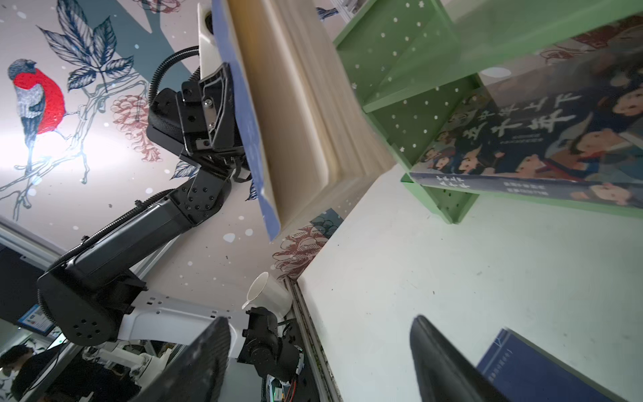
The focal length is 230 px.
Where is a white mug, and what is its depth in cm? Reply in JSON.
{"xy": [268, 295], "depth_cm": 60.2}
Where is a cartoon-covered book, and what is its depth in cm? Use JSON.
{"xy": [540, 139], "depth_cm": 22.6}
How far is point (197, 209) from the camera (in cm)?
31.3
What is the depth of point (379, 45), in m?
0.327
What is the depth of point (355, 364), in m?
0.395
